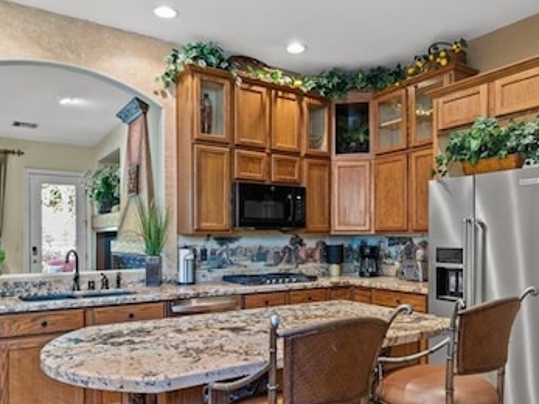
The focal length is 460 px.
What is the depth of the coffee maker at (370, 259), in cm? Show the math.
Edge pixels: (367, 243), (367, 277)
Physical size ≈ 36.1 cm
Size in the image = 277 - 243 = 34 px
Distance from the camera = focal length × physical size / size in the image = 460 × 36.1 / 34 = 488.4 cm
